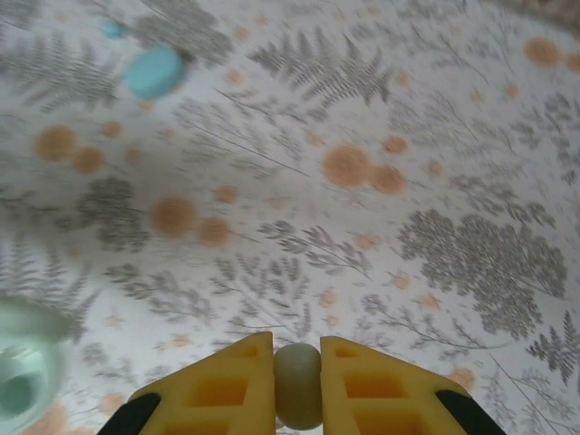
Quick one: depth of the surface at column 82, row 62?
approx. 0.379 m

What's the camera's distance to the surface at column 304, row 309?
approx. 0.309 m

I need to know which is nearer the camera, the surface at column 521, row 225 or the surface at column 89, row 24.
the surface at column 521, row 225

What's the z-distance of the surface at column 378, row 22 from the camera?
approx. 0.401 m

How far away does the surface at column 529, row 359 sit from the point where this was shot?
approx. 0.299 m

Estimate how far from the lens the surface at column 114, row 210 is.
approx. 0.332 m

Measure how far the surface at column 82, row 62 and the surface at column 89, row 24 are from each other.
approx. 0.053 m

Taking depth into account, what's the distance between the surface at column 378, row 22 and the surface at column 114, row 210?
approx. 0.350 m

